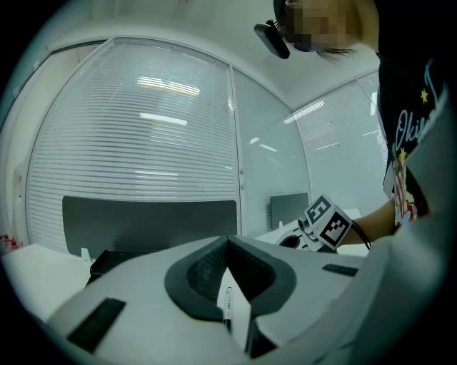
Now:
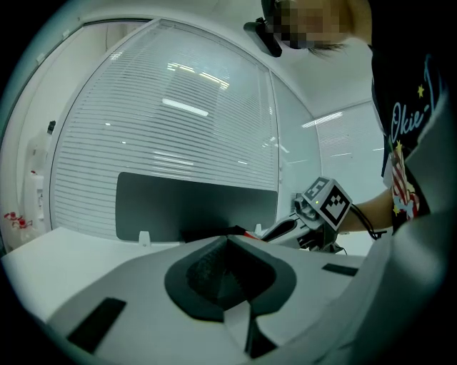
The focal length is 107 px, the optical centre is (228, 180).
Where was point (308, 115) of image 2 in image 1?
[285, 109]
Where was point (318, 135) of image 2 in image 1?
[299, 129]
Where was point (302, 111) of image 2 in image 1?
[278, 106]
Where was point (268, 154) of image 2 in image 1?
[222, 157]
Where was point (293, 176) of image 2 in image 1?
[266, 179]
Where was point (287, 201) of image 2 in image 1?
[259, 210]
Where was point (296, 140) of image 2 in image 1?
[268, 137]
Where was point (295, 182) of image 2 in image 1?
[271, 186]
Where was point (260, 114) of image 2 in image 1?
[213, 113]
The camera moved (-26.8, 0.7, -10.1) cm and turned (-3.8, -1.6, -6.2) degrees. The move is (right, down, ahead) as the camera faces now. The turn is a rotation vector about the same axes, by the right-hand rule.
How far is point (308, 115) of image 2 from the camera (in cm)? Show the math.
Match in image 1: (285, 109)
Lens distortion: too large to triangulate
Depth by eye ≈ 131.5 cm
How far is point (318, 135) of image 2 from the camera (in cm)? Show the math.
Match in image 1: (299, 129)
Lens distortion: too large to triangulate
Depth by eye ≈ 143.7 cm
